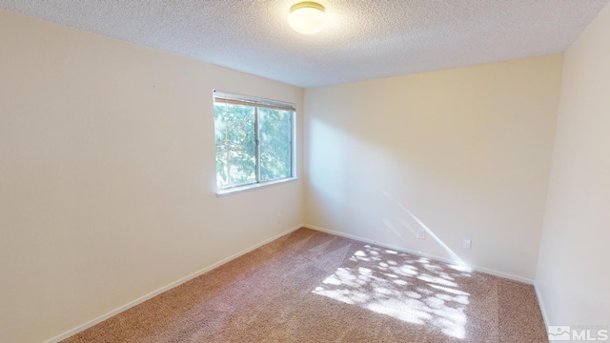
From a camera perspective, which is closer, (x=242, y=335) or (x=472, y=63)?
(x=242, y=335)

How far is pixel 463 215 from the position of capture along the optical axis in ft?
9.36

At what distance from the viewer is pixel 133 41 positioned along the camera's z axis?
202cm

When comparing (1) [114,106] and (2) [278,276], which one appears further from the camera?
(2) [278,276]

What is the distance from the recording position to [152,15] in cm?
159

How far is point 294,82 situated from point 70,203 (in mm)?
2648

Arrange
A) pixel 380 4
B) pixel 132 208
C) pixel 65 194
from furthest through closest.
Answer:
pixel 132 208, pixel 65 194, pixel 380 4

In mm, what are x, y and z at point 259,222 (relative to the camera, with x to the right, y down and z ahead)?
(-595, 671, 3418)

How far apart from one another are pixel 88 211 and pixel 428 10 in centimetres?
266

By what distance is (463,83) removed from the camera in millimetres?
2711

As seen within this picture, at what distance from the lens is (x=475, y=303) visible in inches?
88.9

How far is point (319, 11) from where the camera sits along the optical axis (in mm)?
1444

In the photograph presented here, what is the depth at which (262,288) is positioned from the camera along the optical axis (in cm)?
248

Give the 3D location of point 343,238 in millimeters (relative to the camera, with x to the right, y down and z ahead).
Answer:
(554, 964, 3727)

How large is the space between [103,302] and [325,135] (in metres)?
3.00

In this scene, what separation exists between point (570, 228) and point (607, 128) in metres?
0.75

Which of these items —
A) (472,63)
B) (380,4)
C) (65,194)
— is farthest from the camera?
(472,63)

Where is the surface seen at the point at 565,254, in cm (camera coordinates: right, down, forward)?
(175, 56, 175)

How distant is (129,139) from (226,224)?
1.33m

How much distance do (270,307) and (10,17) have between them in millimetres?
2611

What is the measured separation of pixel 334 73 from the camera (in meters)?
2.96

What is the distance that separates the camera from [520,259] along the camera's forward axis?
2.59 metres

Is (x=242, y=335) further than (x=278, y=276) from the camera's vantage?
No
